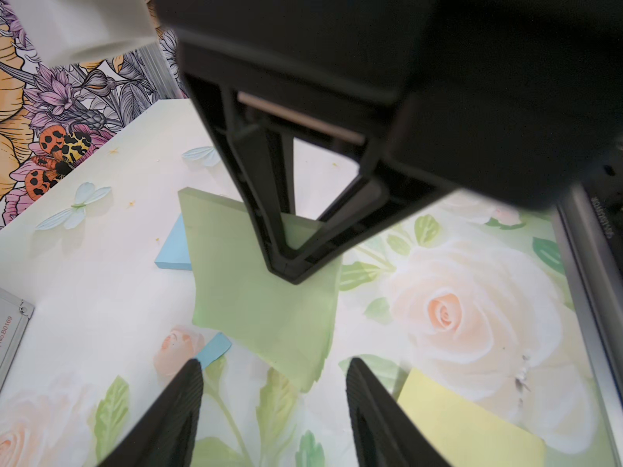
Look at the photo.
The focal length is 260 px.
How far is the small blue scrap at column 172, row 258 from the end of the gripper fingers?
[A] 12.9 centimeters [B] 23.3 centimeters
Answer:
B
